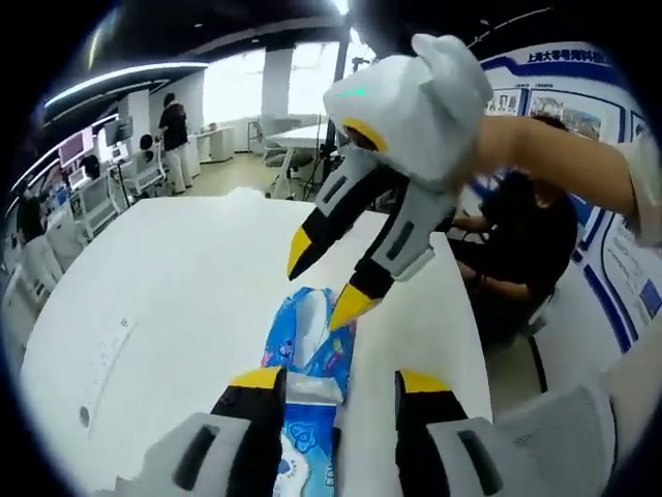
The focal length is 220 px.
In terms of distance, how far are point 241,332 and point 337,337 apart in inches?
5.60

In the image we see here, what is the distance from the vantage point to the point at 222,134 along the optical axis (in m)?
2.949

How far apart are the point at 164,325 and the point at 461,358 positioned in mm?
456

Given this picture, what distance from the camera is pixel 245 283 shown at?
0.338 m

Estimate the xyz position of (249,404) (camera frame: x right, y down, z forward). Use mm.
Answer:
(-35, 52, 67)

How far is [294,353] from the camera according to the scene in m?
0.199

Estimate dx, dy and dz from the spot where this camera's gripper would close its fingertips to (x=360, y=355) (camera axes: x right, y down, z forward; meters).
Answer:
(0.027, 0.061, 0.141)

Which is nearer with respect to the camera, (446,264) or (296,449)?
(296,449)

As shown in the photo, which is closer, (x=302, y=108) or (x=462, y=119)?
(x=462, y=119)

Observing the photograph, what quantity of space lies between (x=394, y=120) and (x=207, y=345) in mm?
316

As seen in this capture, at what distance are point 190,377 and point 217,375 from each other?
0.042 metres

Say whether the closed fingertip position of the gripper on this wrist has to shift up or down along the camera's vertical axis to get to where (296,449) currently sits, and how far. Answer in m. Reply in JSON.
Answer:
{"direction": "down", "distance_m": 0.113}

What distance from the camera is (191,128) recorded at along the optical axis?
2903mm

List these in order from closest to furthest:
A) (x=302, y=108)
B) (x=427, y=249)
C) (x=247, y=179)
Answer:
1. (x=427, y=249)
2. (x=247, y=179)
3. (x=302, y=108)

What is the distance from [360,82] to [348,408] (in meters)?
0.281

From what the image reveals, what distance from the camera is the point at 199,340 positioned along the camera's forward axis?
24.9cm

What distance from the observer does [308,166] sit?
222.0 centimetres

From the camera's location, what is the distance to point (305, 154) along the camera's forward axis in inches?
78.22

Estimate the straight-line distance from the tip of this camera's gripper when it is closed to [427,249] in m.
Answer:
0.084

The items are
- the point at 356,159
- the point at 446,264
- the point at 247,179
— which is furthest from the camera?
the point at 247,179

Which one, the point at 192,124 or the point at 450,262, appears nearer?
the point at 450,262

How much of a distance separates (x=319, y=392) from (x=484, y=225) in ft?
3.248

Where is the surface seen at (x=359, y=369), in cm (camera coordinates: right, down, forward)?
(2.2, 12.4, 25.1)

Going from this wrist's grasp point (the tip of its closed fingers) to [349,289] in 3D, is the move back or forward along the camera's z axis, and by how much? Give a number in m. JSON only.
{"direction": "forward", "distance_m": 0.028}

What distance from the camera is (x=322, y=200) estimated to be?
16.7 cm

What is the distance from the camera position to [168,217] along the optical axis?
0.483m

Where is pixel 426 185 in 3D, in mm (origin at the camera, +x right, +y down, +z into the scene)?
(46, -45, 106)
